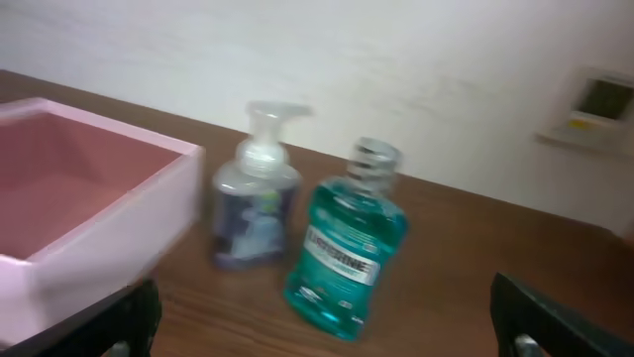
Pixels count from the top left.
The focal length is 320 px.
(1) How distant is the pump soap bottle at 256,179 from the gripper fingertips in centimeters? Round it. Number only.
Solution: 20
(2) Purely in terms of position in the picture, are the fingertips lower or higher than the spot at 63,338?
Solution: higher
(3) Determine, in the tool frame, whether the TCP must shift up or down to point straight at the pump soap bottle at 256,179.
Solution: down
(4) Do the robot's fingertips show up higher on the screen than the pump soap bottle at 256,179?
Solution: no
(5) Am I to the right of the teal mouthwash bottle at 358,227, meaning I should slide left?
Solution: no
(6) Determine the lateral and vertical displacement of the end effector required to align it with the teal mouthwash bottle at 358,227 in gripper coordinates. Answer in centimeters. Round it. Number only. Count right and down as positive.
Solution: [3, 6]
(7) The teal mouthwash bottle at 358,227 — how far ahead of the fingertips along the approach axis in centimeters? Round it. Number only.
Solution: 12
